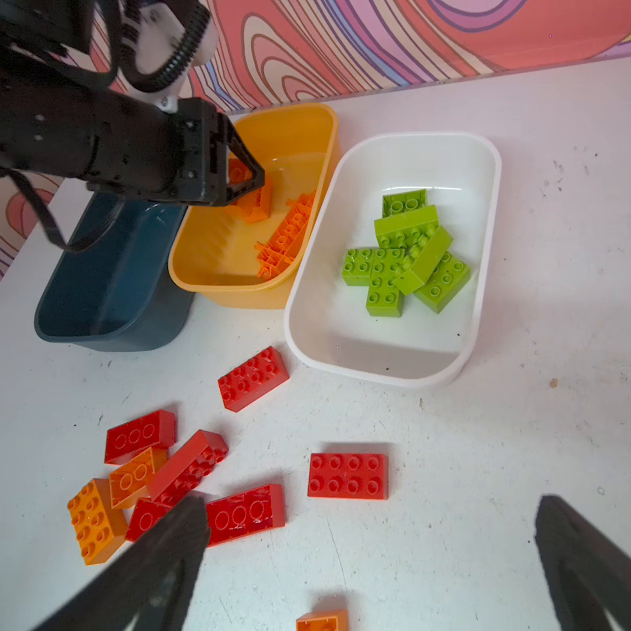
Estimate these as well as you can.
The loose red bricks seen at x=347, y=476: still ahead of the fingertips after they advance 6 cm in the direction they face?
Yep
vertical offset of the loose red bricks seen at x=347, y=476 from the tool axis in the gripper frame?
15.1 cm down
